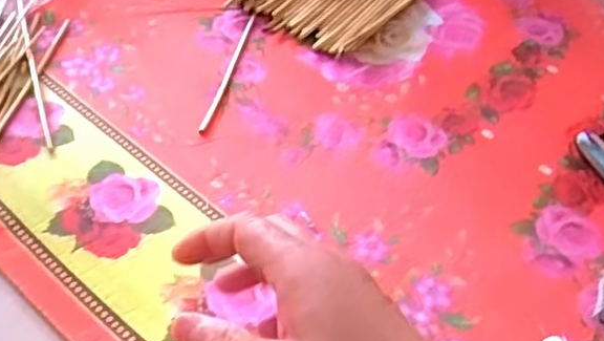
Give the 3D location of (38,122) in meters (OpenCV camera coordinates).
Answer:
(-0.415, -0.075, 1.069)

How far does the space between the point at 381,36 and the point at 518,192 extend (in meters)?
0.425

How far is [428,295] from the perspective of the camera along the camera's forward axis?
991 mm

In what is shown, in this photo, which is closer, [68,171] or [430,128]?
[68,171]

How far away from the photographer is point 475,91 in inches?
50.46

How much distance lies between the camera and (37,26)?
3.972ft

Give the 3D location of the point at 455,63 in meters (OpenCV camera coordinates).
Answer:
(0.289, -0.203, 1.345)

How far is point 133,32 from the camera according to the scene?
1283 millimetres

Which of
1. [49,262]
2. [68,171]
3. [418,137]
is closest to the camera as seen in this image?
[49,262]

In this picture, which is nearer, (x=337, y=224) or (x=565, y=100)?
(x=337, y=224)

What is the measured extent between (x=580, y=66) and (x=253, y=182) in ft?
2.375

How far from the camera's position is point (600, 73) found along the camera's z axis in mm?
1376

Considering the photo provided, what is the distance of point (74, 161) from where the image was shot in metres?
1.028

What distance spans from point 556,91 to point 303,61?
47.1 cm

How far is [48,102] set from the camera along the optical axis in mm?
1104

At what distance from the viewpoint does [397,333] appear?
0.871 feet

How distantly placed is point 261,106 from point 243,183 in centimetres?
19.1

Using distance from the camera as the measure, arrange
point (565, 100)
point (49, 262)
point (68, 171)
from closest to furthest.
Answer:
point (49, 262), point (68, 171), point (565, 100)

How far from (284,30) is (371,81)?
202 millimetres

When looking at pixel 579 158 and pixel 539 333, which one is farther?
pixel 579 158

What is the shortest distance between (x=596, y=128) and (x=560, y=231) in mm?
270

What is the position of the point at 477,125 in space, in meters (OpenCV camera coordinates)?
(0.301, -0.079, 1.238)

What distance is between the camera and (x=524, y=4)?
4.946 feet
